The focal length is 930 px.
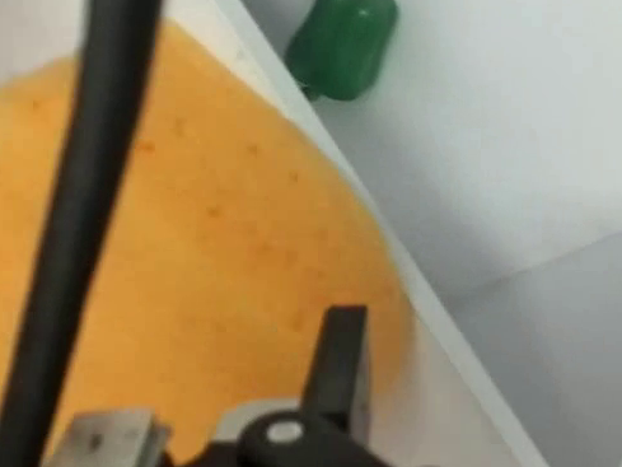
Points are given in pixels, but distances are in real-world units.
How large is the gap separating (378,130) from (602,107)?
12.8 cm

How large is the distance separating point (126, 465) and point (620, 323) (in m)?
0.327

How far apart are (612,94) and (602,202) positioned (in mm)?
59

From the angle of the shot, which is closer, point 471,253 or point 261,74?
point 261,74

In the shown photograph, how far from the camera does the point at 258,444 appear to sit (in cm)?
11.5

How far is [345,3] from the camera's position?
463mm

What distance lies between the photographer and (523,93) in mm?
465

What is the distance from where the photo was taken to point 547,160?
474mm

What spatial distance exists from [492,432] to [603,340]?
0.554 ft

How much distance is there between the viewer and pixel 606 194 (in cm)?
46.5

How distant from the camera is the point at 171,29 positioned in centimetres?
23.3

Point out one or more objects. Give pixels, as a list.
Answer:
- orange cushion [206,242]

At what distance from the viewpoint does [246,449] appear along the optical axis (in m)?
0.115

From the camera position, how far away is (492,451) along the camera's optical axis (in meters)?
0.249

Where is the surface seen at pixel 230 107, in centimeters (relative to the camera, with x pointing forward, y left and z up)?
(21.7, 1.7, 2.9)

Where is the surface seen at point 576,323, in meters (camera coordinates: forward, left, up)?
(0.423, -0.124, -0.042)
